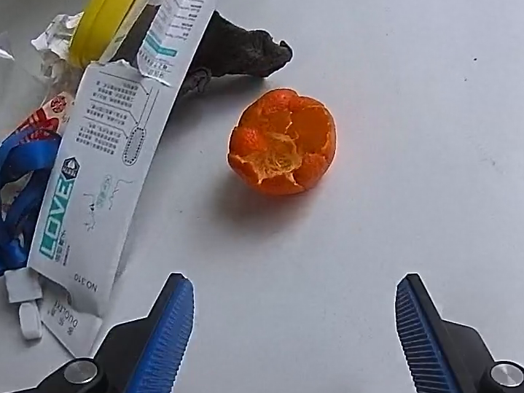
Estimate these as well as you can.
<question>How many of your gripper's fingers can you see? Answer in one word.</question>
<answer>Two</answer>
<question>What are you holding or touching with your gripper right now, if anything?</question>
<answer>My gripper is open and isn't holding or touching anything.</answer>
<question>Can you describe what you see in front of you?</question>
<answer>There is a plain white surface with a hollow-looking orange peel on it. To the left is a pile of assorted items, including a white printed wrapper, something blue and shiny, something yellow, and a dark, shrivelled object. The two fingers of my gripper are visible at the bottom of the view.</answer>
<question>check: width of the orange peel at (285, 142) < 0.7 inches? True or false?</question>
<answer>false</answer>
